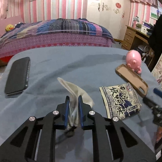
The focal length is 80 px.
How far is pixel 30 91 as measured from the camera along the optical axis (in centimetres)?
15.6

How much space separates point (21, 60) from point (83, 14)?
9.144ft

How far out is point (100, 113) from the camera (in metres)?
0.154

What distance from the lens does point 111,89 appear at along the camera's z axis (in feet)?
0.611

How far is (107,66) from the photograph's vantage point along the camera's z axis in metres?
0.266

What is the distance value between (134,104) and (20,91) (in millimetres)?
300

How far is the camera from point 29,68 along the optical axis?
0.207m

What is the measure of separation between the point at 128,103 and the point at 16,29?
86.45 inches

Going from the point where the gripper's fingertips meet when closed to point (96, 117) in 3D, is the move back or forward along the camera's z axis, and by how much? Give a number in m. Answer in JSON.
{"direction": "back", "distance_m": 0.061}

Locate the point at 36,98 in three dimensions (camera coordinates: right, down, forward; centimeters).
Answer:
(-10.1, 4.1, 15.4)

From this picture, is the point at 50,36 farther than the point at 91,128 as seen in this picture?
Yes

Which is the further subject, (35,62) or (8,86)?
(35,62)

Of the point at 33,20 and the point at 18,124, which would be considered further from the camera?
the point at 33,20

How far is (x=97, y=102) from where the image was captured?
0.560 feet

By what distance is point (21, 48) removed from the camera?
2.475 ft

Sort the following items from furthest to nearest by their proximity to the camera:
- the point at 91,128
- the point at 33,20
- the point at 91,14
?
1. the point at 33,20
2. the point at 91,14
3. the point at 91,128

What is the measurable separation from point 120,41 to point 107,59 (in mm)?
2795

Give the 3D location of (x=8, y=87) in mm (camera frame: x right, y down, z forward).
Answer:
(-200, 21, 142)

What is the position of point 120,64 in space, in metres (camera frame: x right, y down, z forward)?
(0.166, -0.066, 0.286)

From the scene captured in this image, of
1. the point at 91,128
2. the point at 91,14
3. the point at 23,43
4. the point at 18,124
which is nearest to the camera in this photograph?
the point at 91,128

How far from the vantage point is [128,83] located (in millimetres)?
211

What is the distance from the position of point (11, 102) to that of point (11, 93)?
0.030 meters

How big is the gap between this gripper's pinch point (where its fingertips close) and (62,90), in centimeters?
6.1

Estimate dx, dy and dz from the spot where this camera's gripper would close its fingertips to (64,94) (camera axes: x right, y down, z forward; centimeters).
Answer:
(-2.5, 0.0, 4.4)

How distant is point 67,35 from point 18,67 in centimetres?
80.0

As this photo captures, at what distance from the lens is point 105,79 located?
0.732ft

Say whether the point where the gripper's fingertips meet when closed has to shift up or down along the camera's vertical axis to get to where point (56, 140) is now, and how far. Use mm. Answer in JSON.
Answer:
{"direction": "down", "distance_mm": 78}
